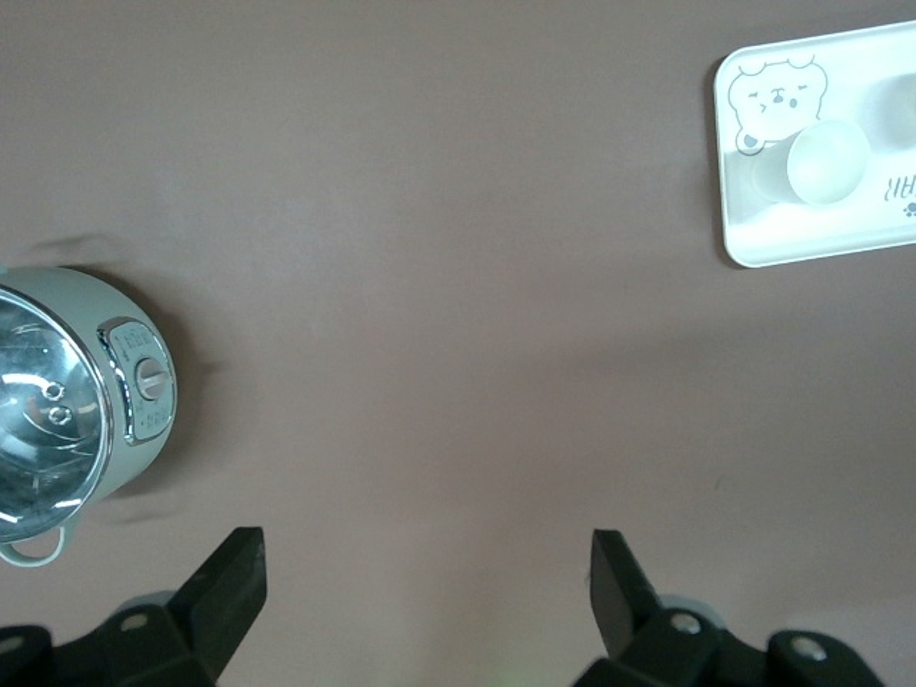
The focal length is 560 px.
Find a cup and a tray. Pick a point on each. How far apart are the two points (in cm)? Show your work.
Cup: pixel (816, 165), depth ≈ 51.8 cm
Tray: pixel (775, 89), depth ≈ 56.8 cm
Difference across the image ≈ 9.6 cm
Depth difference = 56.8 - 51.8 = 5.0 cm
Straight-line distance = sqrt(difference across the image^2 + depth difference^2) = sqrt(9.6^2 + 5.0^2) = 10.8 cm
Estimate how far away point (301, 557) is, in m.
0.652
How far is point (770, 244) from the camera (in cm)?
59.2
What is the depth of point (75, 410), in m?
0.541
